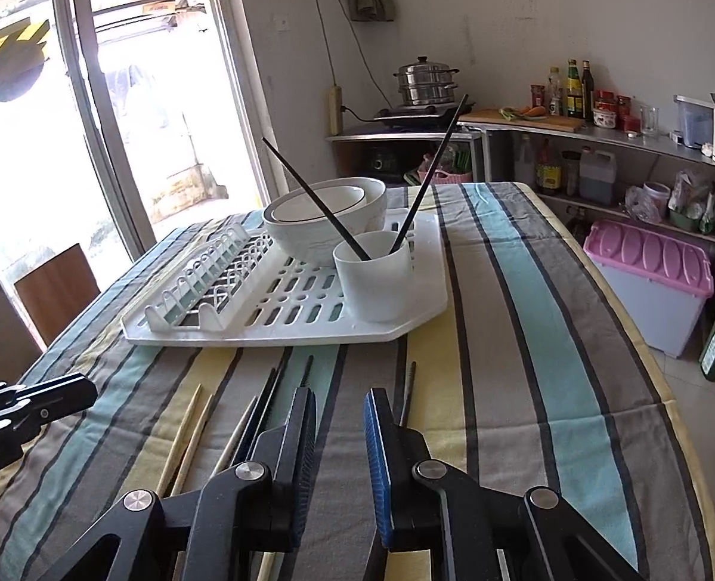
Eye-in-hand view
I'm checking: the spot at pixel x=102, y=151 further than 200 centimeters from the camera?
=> No
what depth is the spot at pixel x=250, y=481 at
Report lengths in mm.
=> About 70 millimeters from the camera.
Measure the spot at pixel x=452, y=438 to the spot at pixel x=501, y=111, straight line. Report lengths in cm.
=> ~130.0 centimeters
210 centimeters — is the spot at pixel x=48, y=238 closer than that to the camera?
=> Yes
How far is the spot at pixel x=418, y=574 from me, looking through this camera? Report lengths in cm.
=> Around 15.3 centimeters.
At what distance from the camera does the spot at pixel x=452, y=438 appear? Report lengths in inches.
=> 9.0 inches from the camera.
